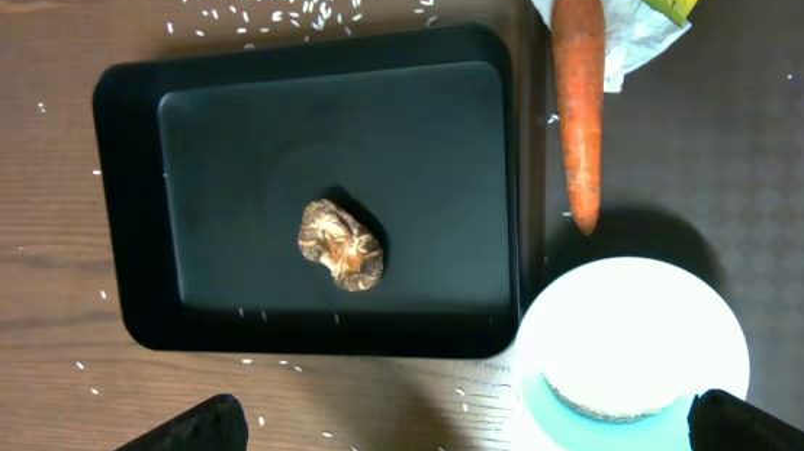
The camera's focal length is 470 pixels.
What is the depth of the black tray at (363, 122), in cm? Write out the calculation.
Physical size ≈ 19.9 cm
Edge pixels: (297, 47), (333, 353)
Size in the image = sqrt((333 - 297)^2 + (353 - 47)^2) = 308 px
Distance from the camera = focal length * physical size / size in the image = 470 * 19.9 / 308 = 30.4 cm
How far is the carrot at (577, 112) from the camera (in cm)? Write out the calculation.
Physical size ≈ 2.3 cm
Edge pixels: (559, 112), (601, 112)
Size in the image = 601 - 559 = 42 px
Distance from the camera = focal length * physical size / size in the image = 470 * 2.3 / 42 = 25.7 cm
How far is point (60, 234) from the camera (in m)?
0.370
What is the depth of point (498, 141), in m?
0.290
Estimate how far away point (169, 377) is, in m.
0.367
